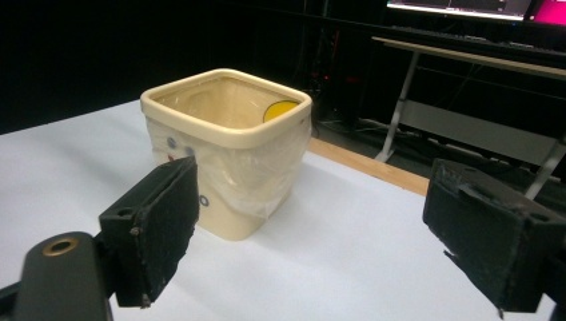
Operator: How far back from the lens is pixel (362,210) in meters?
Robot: 0.417 m
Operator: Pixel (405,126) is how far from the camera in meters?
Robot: 2.176 m
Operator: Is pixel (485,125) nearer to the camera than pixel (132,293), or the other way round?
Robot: pixel (132,293)
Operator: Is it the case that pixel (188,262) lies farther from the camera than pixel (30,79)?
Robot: no
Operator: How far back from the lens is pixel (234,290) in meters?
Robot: 0.290 m
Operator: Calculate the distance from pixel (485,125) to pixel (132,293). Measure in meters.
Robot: 2.009 m
